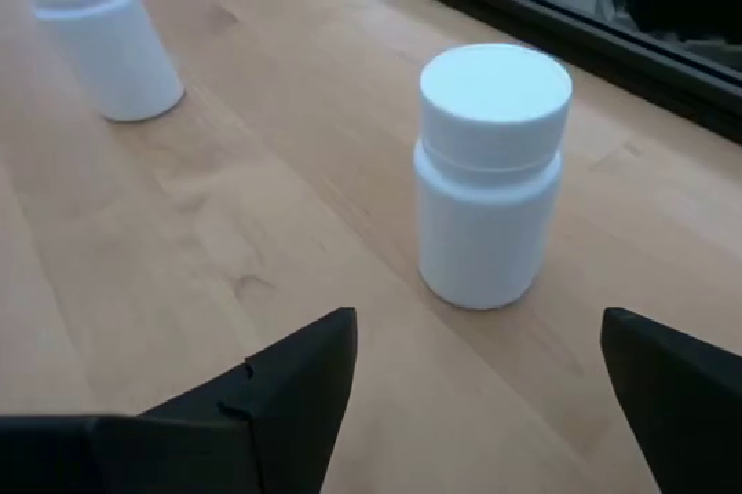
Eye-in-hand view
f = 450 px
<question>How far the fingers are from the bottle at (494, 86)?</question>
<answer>0.057m</answer>
